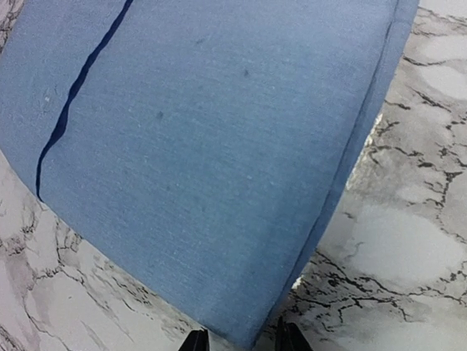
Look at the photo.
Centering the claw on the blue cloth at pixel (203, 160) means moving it 1.3 centimeters left and 5.6 centimeters up.
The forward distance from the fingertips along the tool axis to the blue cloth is 3.4 centimeters.
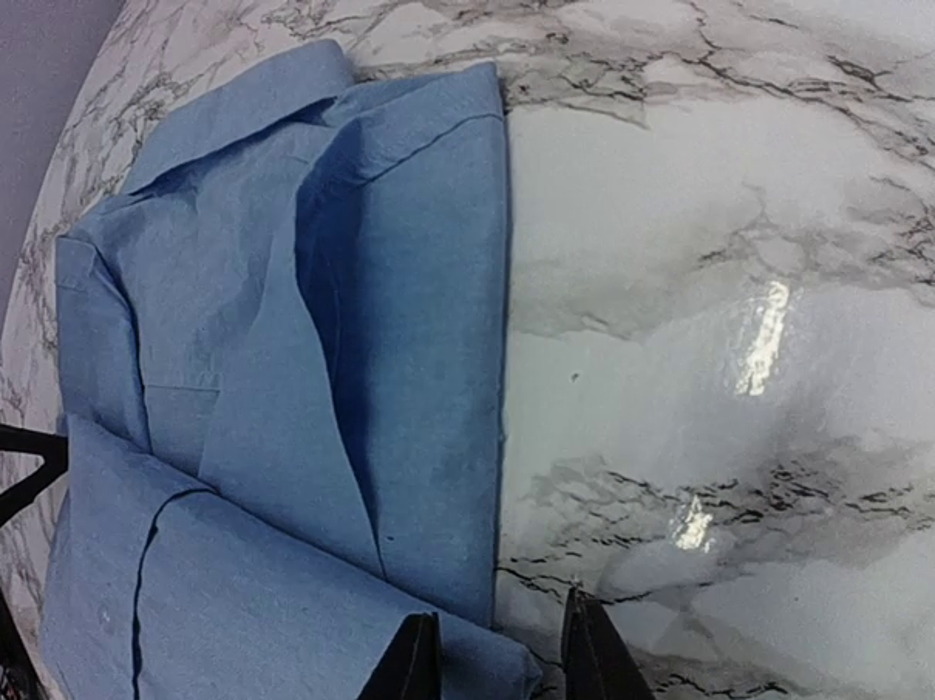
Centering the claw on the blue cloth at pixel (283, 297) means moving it 5.9 centimeters left and 4.1 centimeters up.
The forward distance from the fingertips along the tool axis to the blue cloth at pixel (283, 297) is 8.1 centimeters.
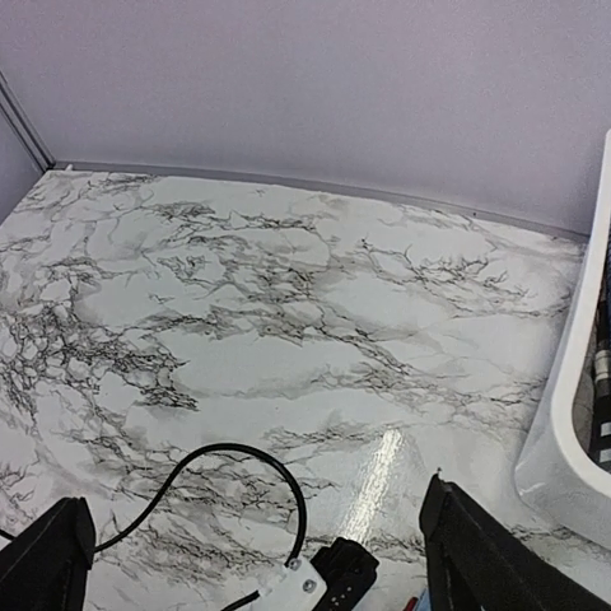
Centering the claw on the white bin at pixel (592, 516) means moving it 21.9 centimeters right and 11.8 centimeters down.
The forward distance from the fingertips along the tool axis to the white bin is 5.2 centimeters.
